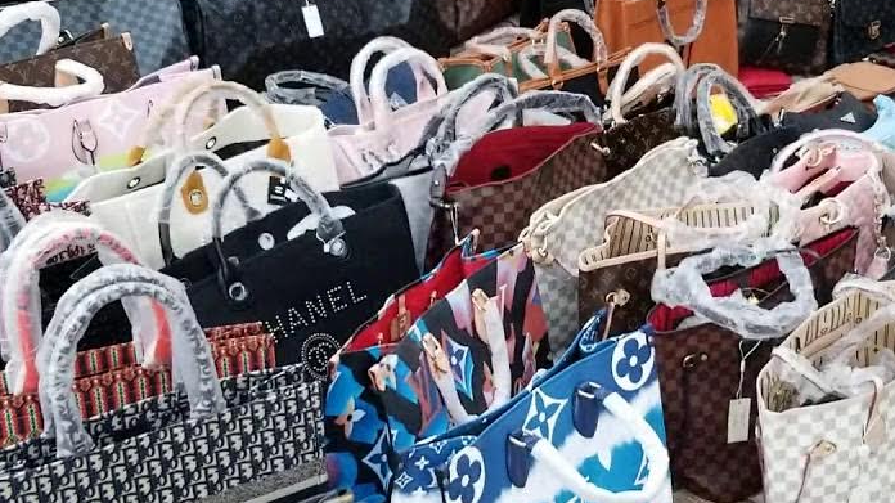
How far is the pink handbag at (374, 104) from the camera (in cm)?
299.6
